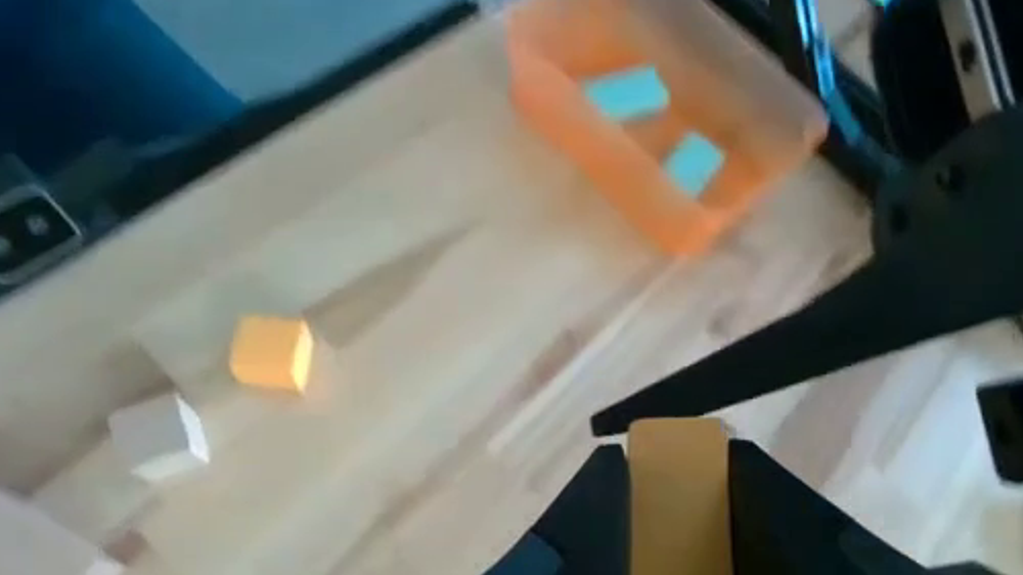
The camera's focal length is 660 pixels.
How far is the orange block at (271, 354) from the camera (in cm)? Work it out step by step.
Physical size ≈ 3.6 cm
Edge pixels: (267, 388), (277, 317)
Size in pixels = √((277 - 267)² + (388 - 317)²) = 72 px
Distance from the camera = focal length × physical size / size in pixels = 660 × 3.6 / 72 = 33.0 cm
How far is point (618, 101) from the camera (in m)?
0.456
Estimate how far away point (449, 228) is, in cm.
40.6
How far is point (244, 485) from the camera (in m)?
0.328
